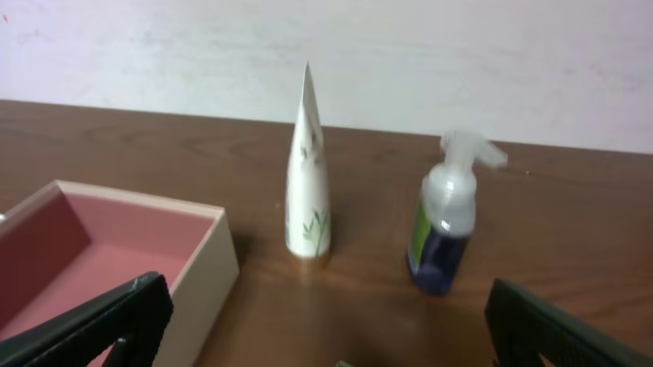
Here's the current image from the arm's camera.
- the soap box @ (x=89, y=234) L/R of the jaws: left
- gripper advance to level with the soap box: 243 millimetres
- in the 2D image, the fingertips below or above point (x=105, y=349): above
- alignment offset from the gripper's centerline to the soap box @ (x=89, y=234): left by 270 millimetres; down by 140 millimetres
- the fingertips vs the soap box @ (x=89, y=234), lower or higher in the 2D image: lower
